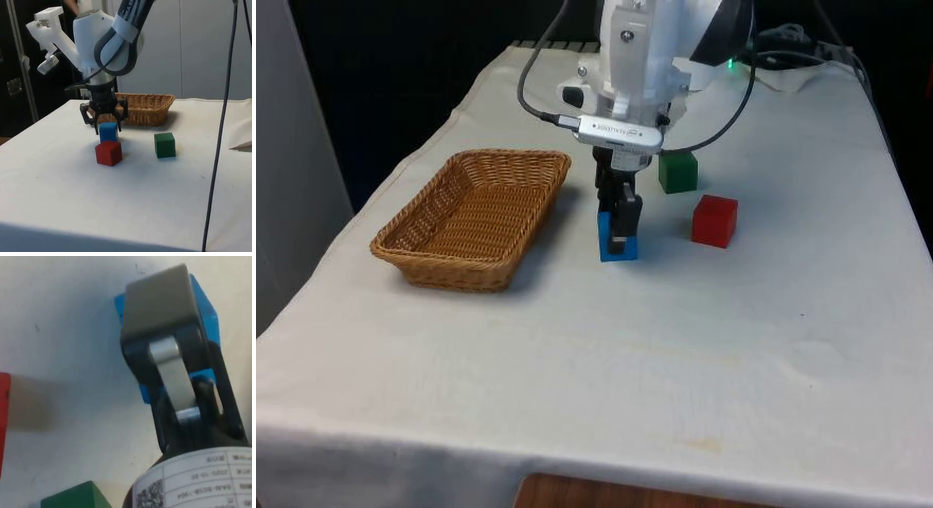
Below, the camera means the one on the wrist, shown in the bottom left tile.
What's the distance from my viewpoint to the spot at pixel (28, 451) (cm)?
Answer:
About 33 cm from the camera.
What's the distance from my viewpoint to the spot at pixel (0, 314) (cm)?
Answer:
About 25 cm from the camera.
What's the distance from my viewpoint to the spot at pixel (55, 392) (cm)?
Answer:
About 30 cm from the camera.
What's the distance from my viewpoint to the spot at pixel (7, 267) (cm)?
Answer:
About 24 cm from the camera.
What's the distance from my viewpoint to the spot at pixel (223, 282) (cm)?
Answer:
About 26 cm from the camera.
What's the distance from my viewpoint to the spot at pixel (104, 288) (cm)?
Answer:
About 25 cm from the camera.
